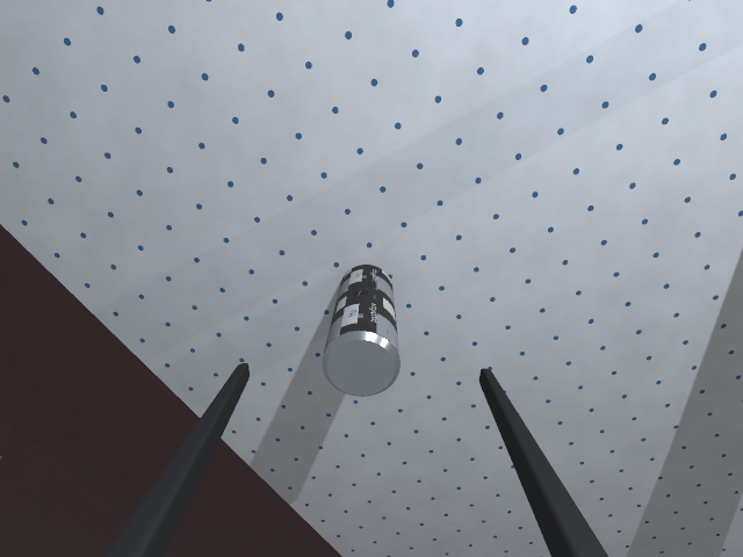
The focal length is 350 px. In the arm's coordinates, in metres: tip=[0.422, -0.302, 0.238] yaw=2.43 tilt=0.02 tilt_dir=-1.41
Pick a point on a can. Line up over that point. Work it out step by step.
Can: pixel (362, 334)
Where the gripper would land: (372, 227)
Offset right in the picture ≈ -0.003 m
Offset up in the picture ≈ -0.037 m
Picture right, in the arm's axes = (cos(yaw), sin(yaw)) = (cos(2.43), sin(2.43)) = (-0.757, 0.653)
Picture up, in the arm's axes = (-sin(yaw), cos(yaw)) = (-0.653, -0.757)
Move = offset right × picture right + offset up × picture up = -0.003 × (-0.757, 0.653) + (-0.037) × (-0.653, -0.757) = (0.026, 0.026) m
New position = tip + move = (0.422, -0.302) + (0.026, 0.026) = (0.448, -0.276) m
Length of the move = √(0.026² + 0.026²) = 0.037 m
Lined up before moving (within 0.02 m)? 0.037 ≥ 0.02, so no
